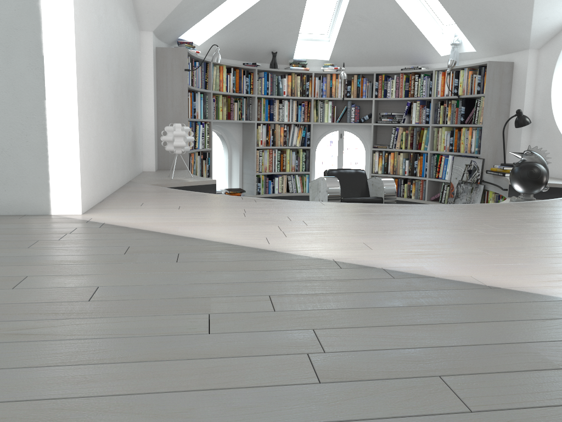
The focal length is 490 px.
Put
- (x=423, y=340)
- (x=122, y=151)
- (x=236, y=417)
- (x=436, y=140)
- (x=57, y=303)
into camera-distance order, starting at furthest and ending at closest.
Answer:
1. (x=436, y=140)
2. (x=122, y=151)
3. (x=57, y=303)
4. (x=423, y=340)
5. (x=236, y=417)

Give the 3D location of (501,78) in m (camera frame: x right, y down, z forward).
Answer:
(2.74, -1.47, 6.04)

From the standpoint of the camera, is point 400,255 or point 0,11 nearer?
point 400,255

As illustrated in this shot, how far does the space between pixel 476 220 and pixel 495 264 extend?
38.0 inches

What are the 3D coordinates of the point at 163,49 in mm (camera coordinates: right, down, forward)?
(-1312, -1632, 5422)

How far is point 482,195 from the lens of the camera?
236 inches

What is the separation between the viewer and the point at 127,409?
2.90 ft

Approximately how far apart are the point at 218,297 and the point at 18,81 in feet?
6.25

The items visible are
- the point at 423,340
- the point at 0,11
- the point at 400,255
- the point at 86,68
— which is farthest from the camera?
the point at 86,68

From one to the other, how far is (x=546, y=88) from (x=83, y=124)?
517 centimetres

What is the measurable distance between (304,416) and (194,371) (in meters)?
0.27

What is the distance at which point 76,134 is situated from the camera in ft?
8.82

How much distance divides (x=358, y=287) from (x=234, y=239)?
796 mm

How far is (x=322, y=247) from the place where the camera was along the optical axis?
82.9 inches

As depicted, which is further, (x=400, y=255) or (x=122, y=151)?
(x=122, y=151)

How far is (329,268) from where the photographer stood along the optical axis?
180 centimetres

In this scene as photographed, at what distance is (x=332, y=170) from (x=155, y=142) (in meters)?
2.10

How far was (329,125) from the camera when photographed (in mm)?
7916

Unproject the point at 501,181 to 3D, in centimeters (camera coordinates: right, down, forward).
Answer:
(253, -17, 558)

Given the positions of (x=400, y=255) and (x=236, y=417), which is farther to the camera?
(x=400, y=255)

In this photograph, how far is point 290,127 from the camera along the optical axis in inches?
300

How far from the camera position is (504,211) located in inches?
124

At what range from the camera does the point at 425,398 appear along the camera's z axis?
37.0 inches
